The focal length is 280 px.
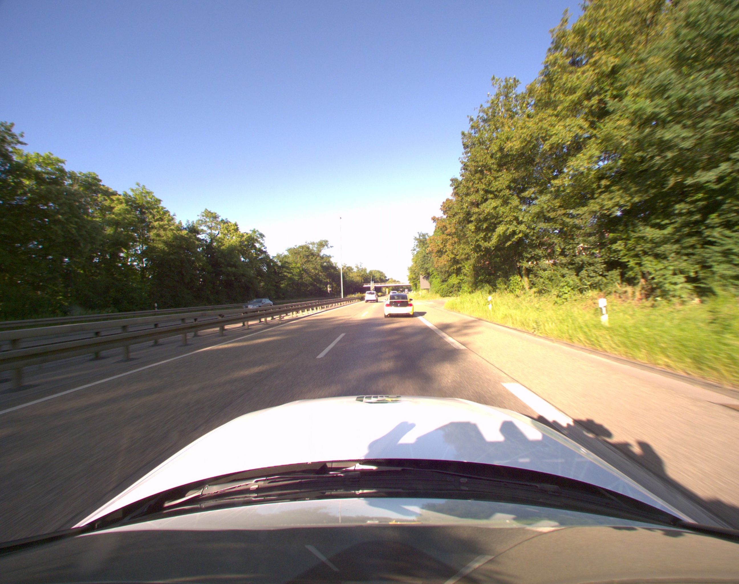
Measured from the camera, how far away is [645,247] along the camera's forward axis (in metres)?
9.30

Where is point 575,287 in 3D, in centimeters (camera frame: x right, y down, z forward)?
(927, -13, 1278)

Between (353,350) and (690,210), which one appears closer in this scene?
(353,350)

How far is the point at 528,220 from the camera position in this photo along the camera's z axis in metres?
15.6

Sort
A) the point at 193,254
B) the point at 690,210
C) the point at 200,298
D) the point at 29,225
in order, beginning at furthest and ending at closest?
the point at 200,298 > the point at 193,254 > the point at 29,225 > the point at 690,210

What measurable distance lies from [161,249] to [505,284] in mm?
32812

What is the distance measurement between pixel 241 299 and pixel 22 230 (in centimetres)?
2536

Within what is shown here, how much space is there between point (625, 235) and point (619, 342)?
6.40 m

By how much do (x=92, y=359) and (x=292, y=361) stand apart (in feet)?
22.1

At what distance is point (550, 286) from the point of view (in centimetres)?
1507

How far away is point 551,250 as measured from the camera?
15593 millimetres

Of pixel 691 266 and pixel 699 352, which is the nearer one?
pixel 699 352

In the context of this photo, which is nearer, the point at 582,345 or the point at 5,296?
the point at 582,345

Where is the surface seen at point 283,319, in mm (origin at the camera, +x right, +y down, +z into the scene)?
(-5952, 1891, 18011)

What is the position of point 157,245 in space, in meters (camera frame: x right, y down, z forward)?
(-21.65, -4.43, 27.56)

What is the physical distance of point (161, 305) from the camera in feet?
94.2

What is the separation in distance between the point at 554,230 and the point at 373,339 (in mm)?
10681

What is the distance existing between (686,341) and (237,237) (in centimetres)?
4803

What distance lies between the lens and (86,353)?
571cm

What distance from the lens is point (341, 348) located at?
7.80 metres

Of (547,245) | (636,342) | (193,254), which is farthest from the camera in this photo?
(193,254)

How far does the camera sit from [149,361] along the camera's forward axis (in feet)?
21.9

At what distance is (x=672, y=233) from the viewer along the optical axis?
8777 millimetres
